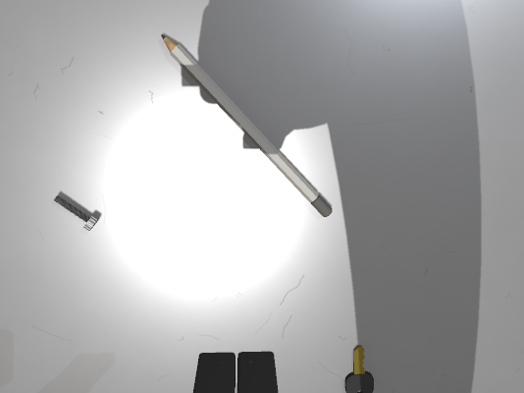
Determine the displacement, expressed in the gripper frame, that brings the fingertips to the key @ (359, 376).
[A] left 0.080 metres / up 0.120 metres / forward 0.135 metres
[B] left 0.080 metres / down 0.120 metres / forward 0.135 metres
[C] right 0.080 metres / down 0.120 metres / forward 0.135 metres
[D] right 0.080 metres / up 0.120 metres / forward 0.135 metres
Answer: C
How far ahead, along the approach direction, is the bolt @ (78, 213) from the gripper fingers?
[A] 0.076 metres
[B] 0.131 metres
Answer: B
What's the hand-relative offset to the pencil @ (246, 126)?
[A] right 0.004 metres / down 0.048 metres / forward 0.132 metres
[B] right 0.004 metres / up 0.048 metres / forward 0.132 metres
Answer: B
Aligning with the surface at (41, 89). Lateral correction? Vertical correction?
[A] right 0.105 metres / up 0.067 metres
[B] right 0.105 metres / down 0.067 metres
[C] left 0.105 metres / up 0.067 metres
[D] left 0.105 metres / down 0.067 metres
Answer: C
